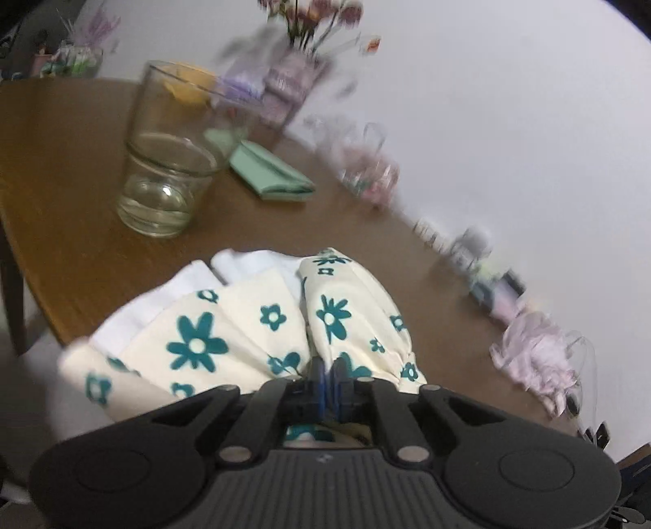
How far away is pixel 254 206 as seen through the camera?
0.347m

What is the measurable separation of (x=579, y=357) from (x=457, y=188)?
0.668 meters

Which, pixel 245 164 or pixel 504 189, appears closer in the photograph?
pixel 245 164

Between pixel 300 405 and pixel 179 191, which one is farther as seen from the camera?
pixel 179 191

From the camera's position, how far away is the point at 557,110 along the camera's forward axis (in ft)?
1.701

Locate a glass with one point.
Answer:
[171,150]

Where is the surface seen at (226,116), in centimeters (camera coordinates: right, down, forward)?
(-6.3, -10.9, 15.6)

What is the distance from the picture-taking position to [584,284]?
25.53 inches

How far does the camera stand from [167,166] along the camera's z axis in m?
0.166

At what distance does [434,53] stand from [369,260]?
66.4cm

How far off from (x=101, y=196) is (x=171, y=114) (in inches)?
4.75

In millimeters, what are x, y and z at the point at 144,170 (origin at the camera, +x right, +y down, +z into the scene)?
(-122, -82, 163)

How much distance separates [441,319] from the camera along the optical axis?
44.8 centimetres

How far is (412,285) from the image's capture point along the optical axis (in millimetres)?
472

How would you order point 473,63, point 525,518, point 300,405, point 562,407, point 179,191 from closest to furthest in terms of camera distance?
point 525,518, point 300,405, point 179,191, point 562,407, point 473,63

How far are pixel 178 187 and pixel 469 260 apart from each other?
71.4cm

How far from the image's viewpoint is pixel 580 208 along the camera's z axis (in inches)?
23.22

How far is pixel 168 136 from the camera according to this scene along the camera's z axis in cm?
14.9
